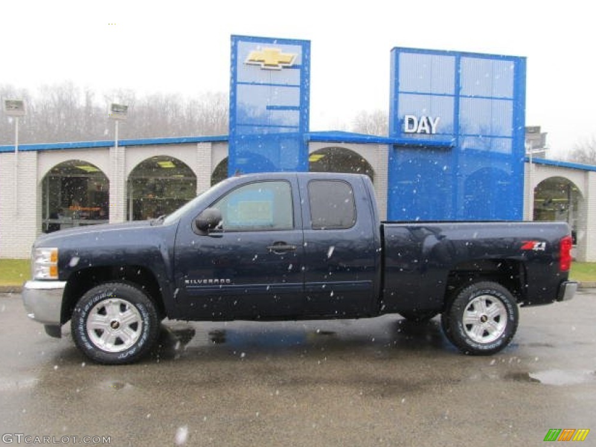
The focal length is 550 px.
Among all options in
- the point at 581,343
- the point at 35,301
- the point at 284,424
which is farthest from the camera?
the point at 581,343

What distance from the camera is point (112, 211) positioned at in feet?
55.5

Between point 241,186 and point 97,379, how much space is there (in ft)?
7.45

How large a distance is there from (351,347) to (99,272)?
2856 mm

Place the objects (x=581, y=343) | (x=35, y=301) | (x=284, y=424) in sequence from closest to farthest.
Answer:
(x=284, y=424) → (x=35, y=301) → (x=581, y=343)

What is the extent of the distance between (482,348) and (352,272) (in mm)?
1669

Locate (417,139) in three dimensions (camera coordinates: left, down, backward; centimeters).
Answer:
(-363, -254, -1664)

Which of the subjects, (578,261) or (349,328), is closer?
(349,328)

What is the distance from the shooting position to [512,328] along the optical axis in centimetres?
585

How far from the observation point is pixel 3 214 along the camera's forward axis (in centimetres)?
1658

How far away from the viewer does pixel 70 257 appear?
528cm

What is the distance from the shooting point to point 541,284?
19.5ft

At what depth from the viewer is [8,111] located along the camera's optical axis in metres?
15.2

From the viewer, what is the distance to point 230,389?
4.66 meters

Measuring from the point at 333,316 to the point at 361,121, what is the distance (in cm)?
5398

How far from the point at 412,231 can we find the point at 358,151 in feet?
39.3

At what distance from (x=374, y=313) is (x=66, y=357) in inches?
127

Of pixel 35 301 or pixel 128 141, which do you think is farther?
pixel 128 141

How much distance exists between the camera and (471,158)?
17.3 meters

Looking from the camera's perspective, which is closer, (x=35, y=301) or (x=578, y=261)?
(x=35, y=301)

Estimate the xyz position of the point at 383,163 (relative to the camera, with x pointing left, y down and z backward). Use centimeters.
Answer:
(-269, -189, -1728)

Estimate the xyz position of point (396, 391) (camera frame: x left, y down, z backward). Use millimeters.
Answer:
(-844, 1436, -4688)

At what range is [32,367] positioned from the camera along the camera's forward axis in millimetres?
5237
